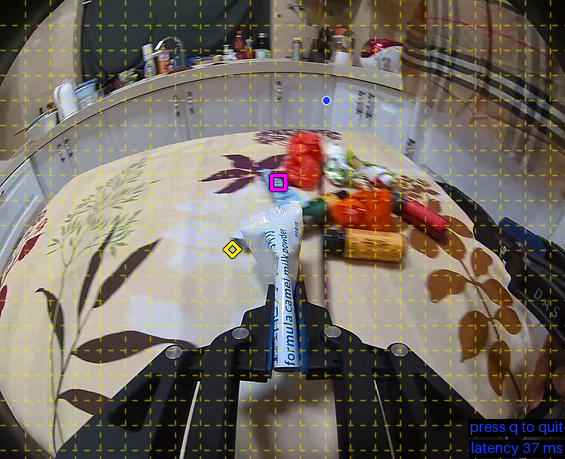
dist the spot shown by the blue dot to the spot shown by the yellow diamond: 116.4 centimetres.
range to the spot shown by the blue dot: 101.2 centimetres.
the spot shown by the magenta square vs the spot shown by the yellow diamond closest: The spot shown by the yellow diamond.
